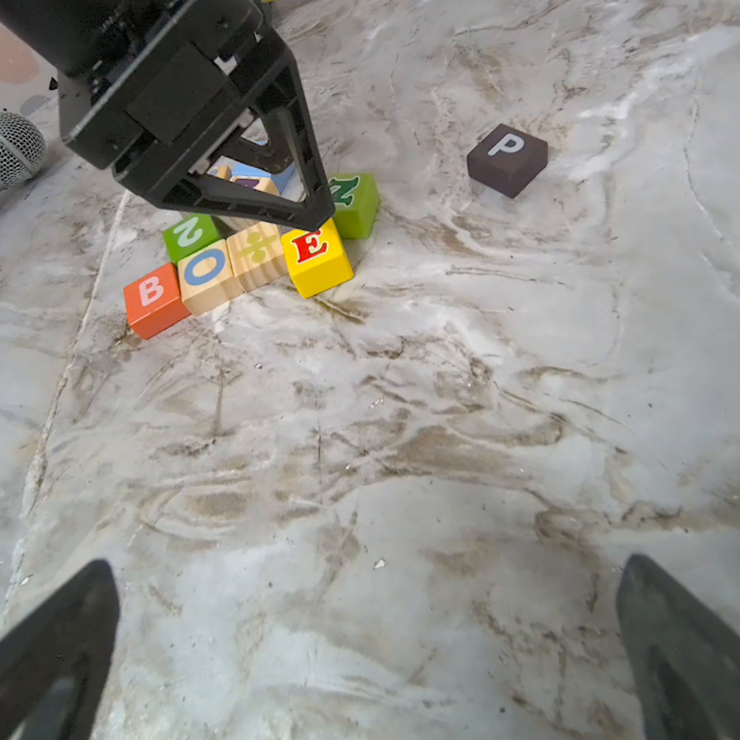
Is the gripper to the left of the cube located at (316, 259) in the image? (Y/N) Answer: N
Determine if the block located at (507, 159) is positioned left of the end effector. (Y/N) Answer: N
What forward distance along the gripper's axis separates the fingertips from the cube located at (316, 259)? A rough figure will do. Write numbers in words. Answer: Seventeen centimetres
